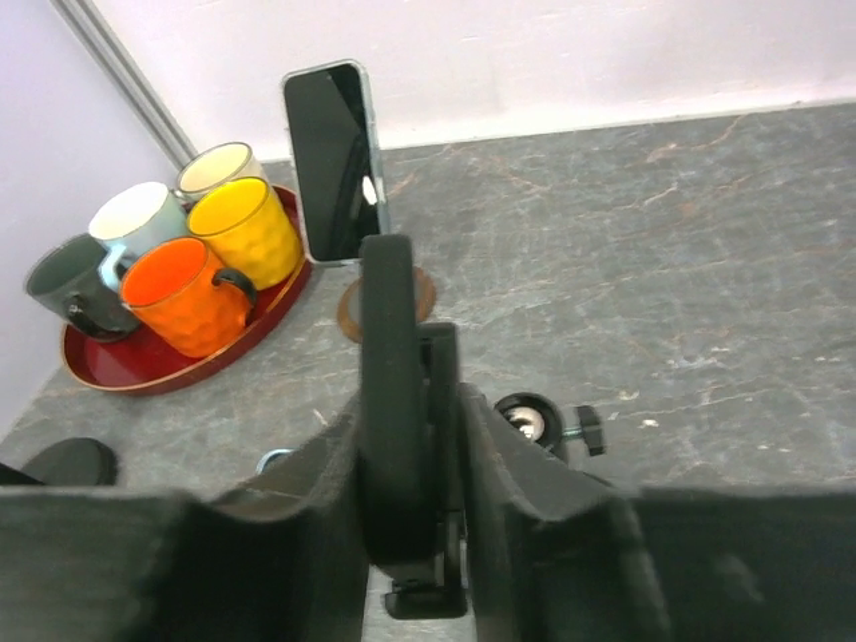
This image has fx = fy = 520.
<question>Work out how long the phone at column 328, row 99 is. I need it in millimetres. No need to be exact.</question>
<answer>147 mm.</answer>
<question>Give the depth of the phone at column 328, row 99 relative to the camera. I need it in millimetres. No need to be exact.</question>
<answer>393 mm.</answer>
